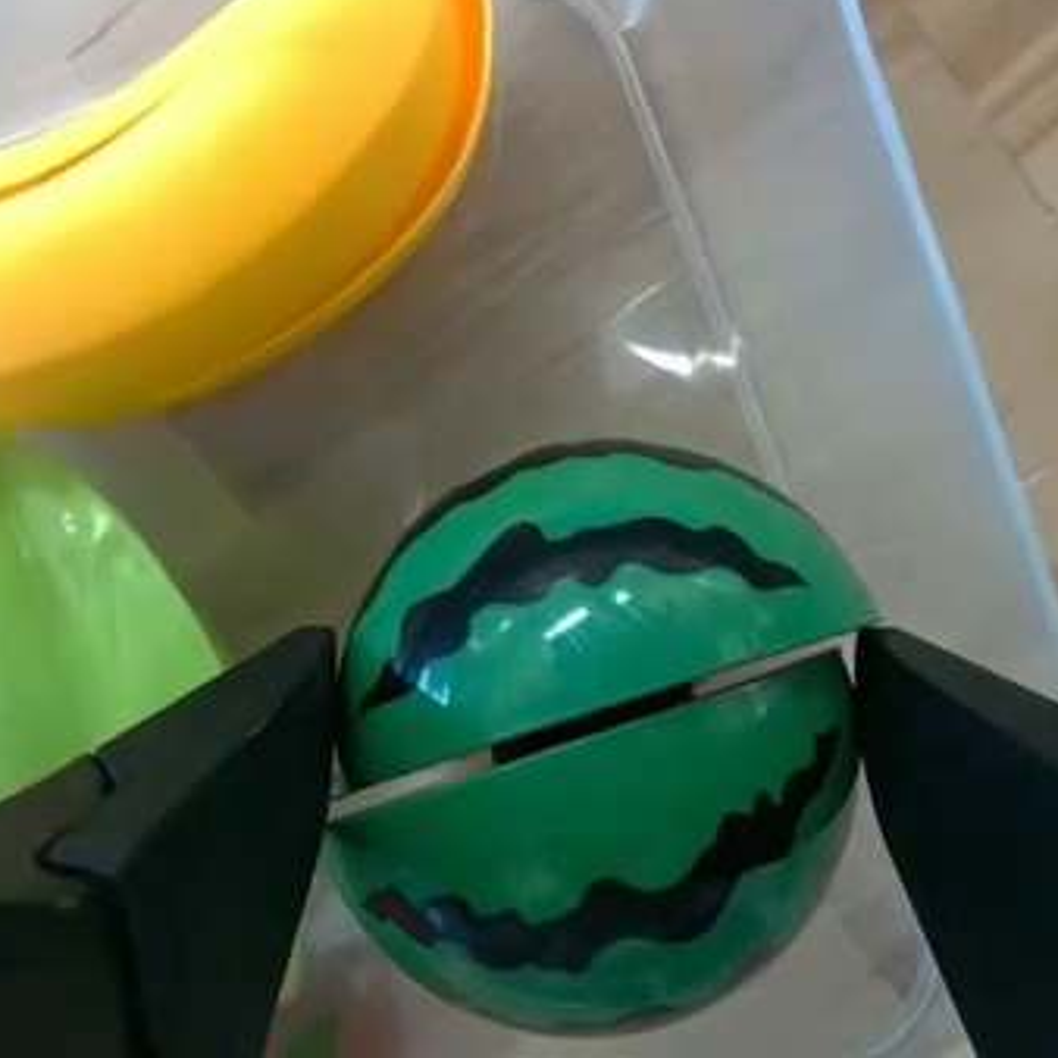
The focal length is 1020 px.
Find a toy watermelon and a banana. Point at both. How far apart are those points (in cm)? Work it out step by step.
Toy watermelon: pixel (593, 727), depth ≈ 8.7 cm
Banana: pixel (111, 214), depth ≈ 10.5 cm
Gap in the image plane ≈ 6.9 cm
Depth gap = 10.5 - 8.7 = 1.8 cm
Total distance = √(gap in the image plane² + depth gap²) = √(6.9² + 1.8²) = 7.1 cm
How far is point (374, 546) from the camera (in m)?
0.148
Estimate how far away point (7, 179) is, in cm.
10.8
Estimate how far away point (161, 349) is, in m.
0.111
